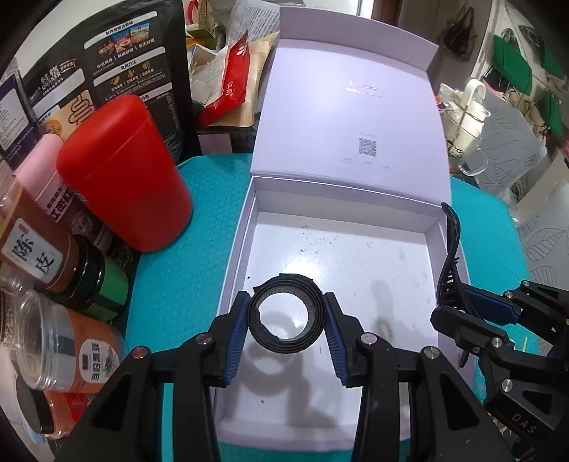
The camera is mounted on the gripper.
Estimate the camera's range to the open white box located at (235, 249).
A) 16.6 cm
B) 34.1 cm
C) 8.1 cm
A

does the point at (453, 345) sit closer to the lens than the point at (442, 171) does
A) Yes
B) No
A

I'd like to know the distance between the open white box located at (235, 249) and the black tape roll located at (288, 313).
A) 3.5 cm
B) 1.6 cm
C) 7.6 cm
D) 0.7 cm
C

Compare the depth of the point at (365, 351) and the point at (178, 194). Which is farther?
A) the point at (178, 194)
B) the point at (365, 351)
A

Can you measure the point at (365, 351) to the point at (442, 171)?
A) 22.7 cm
B) 33.9 cm
A

What's the distance from my viewpoint to the black tape roll located at (288, 313)?
A) 40.1 cm
B) 19.0 cm
C) 9.0 cm
B

How far does the point at (340, 145) lie from the point of view of this shot?
A) 40.3 cm
B) 83.6 cm
C) 19.4 cm
D) 9.3 cm
C

I'd like the distance from the camera to the point at (202, 174).
A) 74.2 cm
B) 44.2 cm
C) 26.4 cm
C

